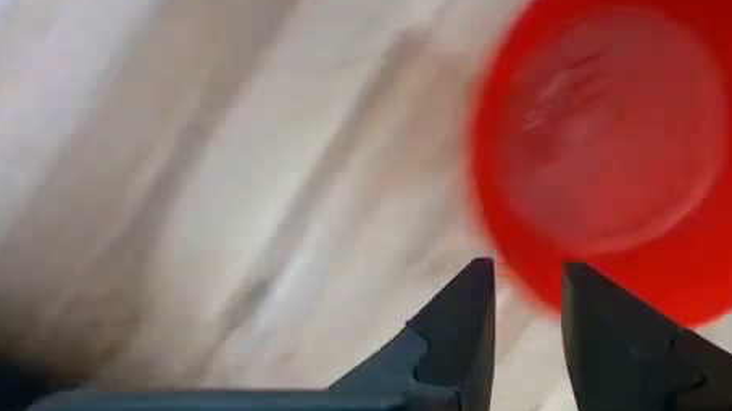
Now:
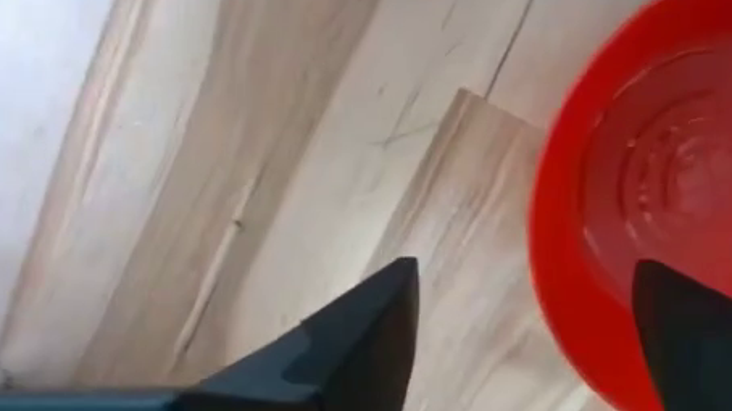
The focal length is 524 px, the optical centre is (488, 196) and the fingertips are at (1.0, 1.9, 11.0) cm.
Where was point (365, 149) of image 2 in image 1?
[313, 73]
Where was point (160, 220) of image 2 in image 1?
[99, 121]
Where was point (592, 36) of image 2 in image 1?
out of view
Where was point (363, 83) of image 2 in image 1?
[317, 11]
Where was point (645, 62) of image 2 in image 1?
[562, 19]
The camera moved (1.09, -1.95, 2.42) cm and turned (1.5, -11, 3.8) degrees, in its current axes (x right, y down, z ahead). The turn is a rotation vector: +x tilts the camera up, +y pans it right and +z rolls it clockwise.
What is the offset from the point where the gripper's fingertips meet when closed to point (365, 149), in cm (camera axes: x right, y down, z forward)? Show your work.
Match in image 1: (313, 73)
Lens distortion: small
Corrected for the turn = (313, 73) rotated by (-1.5, 11, -3.8) degrees = (413, 101)
Disparity in x = 413 − 365 = 48 px
Pixels from centre = 413 − 488 = -75 px
Depth = (focal length × move right − pixels from centre × move ahead) ÷ disparity = (524 × 1.09 − (-75) × 2.42) ÷ 48 = (571.16 − (-181.5)) ÷ 48 = 752.66 ÷ 48 = 15.7 cm
Right of the camera = (x − centre x) × depth ÷ focal length = (365 − 488) × 15.7 ÷ 524 = -3.7 cm
Down from the camera = (y − centre y) × depth ÷ focal length = (149 − 196) × 15.7 ÷ 524 = -1.4 cm
Offset = (right, down, depth) − fingertips = (-3.7, -1.4, 15.7) − (1.0, 1.9, 11.0) = (-4.7, -3.3, 4.7) cm
Would the fingertips close on that exact spot? no
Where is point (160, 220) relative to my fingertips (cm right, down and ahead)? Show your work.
Match in image 1: (99, 121)
Lens distortion: small
Corrected for the turn = (99, 121) rotated by (-1.5, 11, -3.8) degrees = (235, 162)
Disparity in x = 235 − 160 = 75 px
Pixels from centre = 235 − 488 = -253 px
Depth = (focal length × move right − pixels from centre × move ahead) ÷ disparity = (524 × 1.09 − (-253) × 2.42) ÷ 75 = (571.16 − (-612.26)) ÷ 75 = 1183.42 ÷ 75 = 15.8 cm
Right of the camera = (x − centre x) × depth ÷ focal length = (160 − 488) × 15.8 ÷ 524 = -9.9 cm
Down from the camera = (y − centre y) × depth ÷ focal length = (220 − 196) × 15.8 ÷ 524 = 0.7 cm
Offset = (right, down, depth) − fingertips = (-9.9, 0.7, 15.8) − (1.0, 1.9, 11.0) = (-10.9, -1.2, 4.8) cm
Would the fingertips close on that exact spot? no
